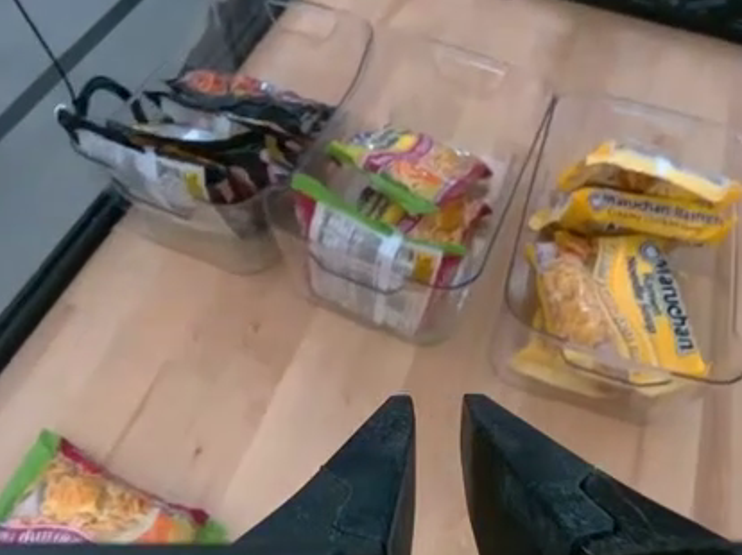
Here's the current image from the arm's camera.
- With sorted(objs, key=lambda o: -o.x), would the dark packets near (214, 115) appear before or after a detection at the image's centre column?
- After.
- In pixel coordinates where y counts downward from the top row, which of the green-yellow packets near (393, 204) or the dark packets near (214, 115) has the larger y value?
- The green-yellow packets.
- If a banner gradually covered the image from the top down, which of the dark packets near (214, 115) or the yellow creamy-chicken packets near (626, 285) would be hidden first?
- The dark packets.
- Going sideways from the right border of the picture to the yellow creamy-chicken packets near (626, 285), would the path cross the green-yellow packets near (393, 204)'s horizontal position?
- No.
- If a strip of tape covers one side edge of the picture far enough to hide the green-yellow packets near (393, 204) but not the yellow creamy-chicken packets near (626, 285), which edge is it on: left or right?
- Left.
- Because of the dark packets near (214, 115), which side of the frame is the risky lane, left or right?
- Left.
